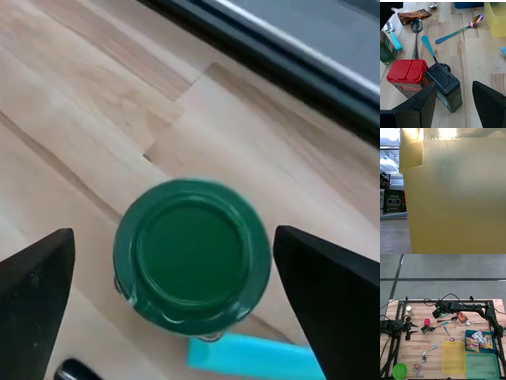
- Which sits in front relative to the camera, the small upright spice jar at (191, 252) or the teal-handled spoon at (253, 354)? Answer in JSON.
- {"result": "small upright spice jar"}
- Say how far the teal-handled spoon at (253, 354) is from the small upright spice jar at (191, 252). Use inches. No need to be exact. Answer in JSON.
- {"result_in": 4}
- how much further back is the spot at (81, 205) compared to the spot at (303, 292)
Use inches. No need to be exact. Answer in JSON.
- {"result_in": 4}
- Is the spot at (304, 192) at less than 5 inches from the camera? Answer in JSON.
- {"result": false}
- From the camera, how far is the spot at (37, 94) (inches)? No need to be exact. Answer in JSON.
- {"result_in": 9}
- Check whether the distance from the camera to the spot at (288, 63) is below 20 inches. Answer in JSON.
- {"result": true}
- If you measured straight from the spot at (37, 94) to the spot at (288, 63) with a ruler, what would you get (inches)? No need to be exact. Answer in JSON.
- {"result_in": 7}
